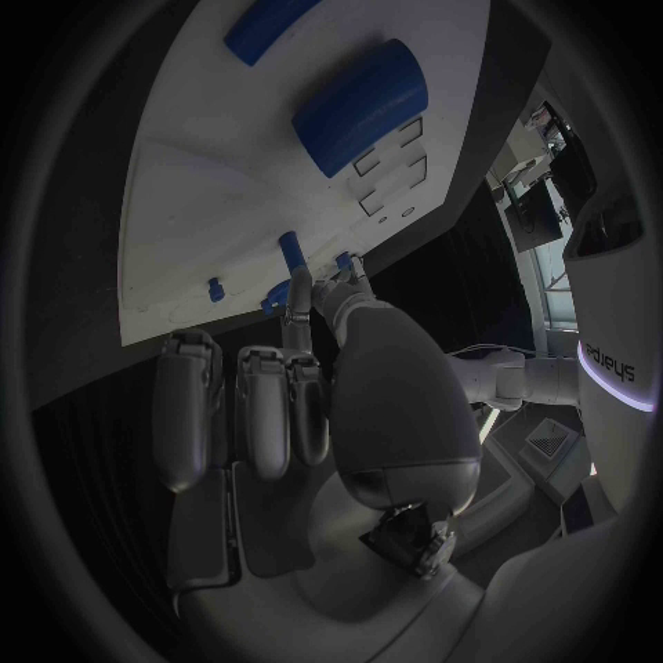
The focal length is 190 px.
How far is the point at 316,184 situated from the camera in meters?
0.131

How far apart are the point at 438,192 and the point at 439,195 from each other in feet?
0.062

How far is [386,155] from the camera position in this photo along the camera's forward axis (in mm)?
110

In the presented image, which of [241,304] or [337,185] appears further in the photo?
[241,304]

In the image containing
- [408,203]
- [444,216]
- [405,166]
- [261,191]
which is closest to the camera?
[261,191]

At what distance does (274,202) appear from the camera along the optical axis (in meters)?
0.112

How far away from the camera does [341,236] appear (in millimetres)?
244

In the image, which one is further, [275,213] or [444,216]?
[444,216]

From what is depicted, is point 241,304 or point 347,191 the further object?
point 241,304

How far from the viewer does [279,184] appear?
0.369ft

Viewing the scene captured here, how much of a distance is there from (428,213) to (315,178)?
302 mm

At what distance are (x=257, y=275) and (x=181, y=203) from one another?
0.134 meters

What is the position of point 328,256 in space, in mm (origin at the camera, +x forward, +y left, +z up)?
(284, -2, 94)

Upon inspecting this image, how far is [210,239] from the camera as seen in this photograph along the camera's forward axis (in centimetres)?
10.4

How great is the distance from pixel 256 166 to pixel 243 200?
0.060 feet

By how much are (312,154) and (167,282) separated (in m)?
0.122

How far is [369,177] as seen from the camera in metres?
0.126

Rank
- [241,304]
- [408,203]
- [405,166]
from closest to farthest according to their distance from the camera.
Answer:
[405,166] < [408,203] < [241,304]

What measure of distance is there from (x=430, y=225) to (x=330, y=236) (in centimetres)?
33.9

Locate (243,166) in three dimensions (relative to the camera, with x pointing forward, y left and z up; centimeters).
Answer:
(8.4, 4.8, 7.5)

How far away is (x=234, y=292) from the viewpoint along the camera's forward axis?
214 millimetres

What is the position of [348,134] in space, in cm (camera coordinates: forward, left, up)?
(6.2, -0.9, 6.7)

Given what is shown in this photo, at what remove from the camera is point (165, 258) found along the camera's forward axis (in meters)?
0.087
